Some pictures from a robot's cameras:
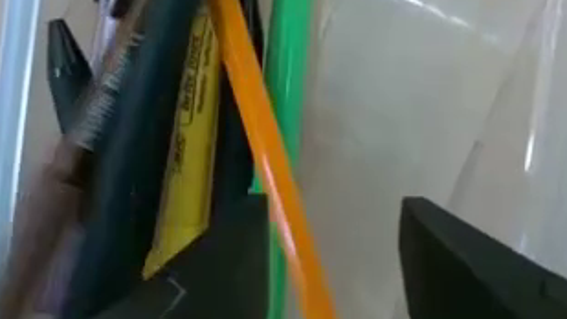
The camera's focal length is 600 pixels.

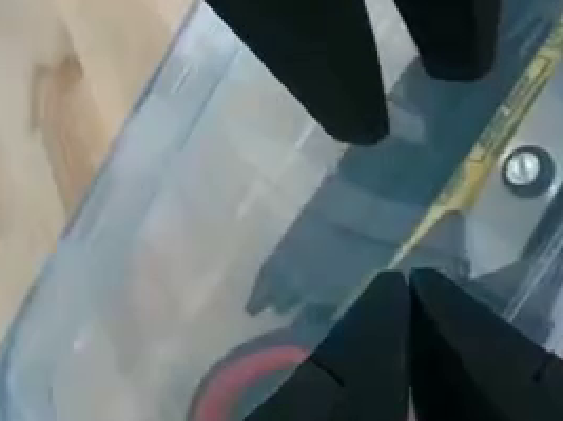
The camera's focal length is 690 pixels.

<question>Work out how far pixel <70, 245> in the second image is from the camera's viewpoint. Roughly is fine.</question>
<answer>Around 0.22 m</answer>
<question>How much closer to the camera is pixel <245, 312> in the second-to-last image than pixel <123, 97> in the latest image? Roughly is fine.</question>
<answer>0.14 m</answer>
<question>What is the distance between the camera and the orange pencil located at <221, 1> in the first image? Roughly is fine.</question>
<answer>Around 0.14 m</answer>
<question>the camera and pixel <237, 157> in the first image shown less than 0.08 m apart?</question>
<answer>Nope</answer>
